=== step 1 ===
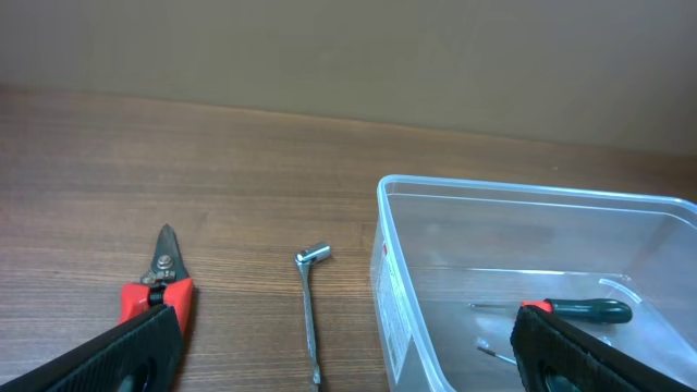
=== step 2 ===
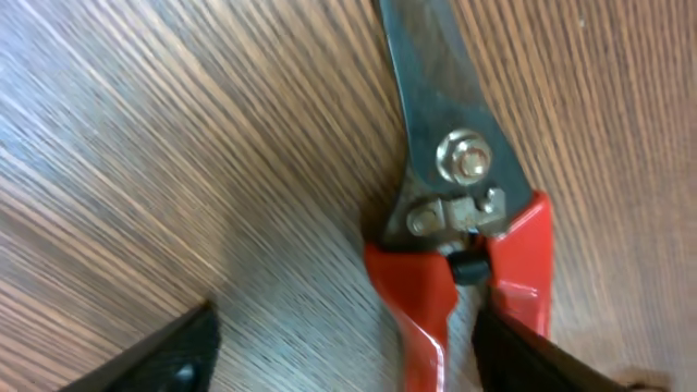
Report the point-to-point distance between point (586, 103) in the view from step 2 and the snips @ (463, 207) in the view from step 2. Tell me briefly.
Just about 4.6 cm.

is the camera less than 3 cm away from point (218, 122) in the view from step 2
No.

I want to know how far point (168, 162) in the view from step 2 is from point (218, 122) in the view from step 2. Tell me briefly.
My estimate is 1.5 cm.

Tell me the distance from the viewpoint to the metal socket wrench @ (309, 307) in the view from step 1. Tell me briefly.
Estimated at 28.7 cm.

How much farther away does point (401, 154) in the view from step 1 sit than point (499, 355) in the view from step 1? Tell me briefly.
Point (401, 154) in the view from step 1 is farther by 26.3 cm.

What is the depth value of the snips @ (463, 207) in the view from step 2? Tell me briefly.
Roughly 9.2 cm from the viewpoint.

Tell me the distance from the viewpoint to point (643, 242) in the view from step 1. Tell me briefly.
Depth: 35.4 cm.

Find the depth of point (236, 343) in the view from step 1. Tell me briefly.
It's roughly 25.6 cm from the lens.

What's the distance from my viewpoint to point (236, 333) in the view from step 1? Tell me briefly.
That's 26.3 cm.

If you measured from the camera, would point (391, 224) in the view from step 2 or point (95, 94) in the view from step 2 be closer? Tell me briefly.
Point (95, 94) in the view from step 2 is closest.

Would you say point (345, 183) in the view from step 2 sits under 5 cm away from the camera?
No.

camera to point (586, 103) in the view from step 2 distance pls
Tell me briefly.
I'd say 9.7 cm.

